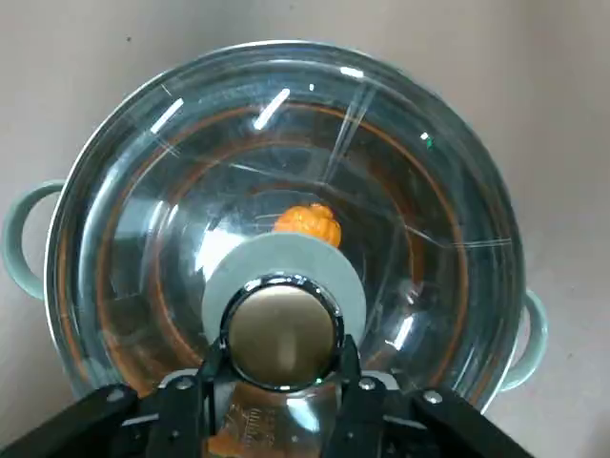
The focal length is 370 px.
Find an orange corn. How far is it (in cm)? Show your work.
Position in the image: (307, 219)
Opposite edges: (283, 213), (341, 229)
Size in pixels = sqrt((341 - 283)^2 + (229 - 213)^2) = 60 px
Real size ≈ 3.7 cm
Depth = focal length * real size / size in pixels = 370 * 3.7 / 60 = 22.8 cm
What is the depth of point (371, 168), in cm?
21.2
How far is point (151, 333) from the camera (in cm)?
21.0
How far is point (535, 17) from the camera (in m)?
0.322
